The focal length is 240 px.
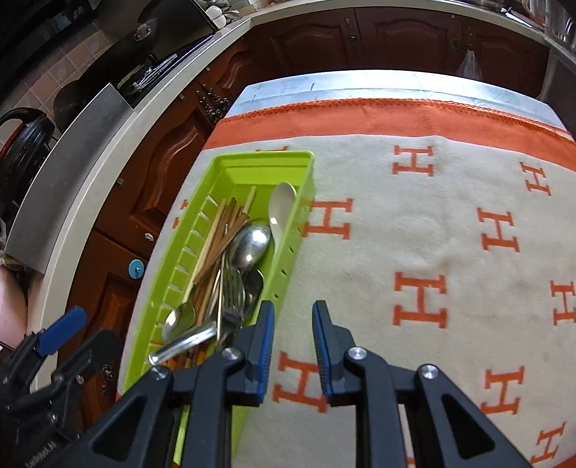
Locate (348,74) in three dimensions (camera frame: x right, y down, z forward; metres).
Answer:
(0.107, -0.290, 0.354)

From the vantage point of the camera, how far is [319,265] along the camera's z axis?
20.7 cm

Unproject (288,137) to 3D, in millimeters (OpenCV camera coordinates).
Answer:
(1, -127, 300)

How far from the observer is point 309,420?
14.6cm

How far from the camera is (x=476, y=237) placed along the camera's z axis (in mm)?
169

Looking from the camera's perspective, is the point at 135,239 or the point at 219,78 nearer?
the point at 135,239

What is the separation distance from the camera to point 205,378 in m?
0.06

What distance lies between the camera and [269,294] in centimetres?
16.5

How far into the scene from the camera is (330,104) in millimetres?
310

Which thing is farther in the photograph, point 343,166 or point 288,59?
point 288,59

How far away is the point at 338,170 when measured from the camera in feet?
0.82

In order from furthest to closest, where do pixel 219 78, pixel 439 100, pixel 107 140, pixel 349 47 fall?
pixel 349 47 → pixel 219 78 → pixel 107 140 → pixel 439 100

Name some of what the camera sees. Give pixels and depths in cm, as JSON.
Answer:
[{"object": "white ceramic spoon", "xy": [284, 200], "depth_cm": 22.7}, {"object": "lime green tray", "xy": [260, 159], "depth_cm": 23.7}]

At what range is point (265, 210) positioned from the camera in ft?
0.82

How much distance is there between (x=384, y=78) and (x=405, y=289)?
0.35m

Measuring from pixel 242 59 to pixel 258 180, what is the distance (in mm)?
620

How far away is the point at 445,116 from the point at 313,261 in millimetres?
261

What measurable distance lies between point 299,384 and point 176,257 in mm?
162
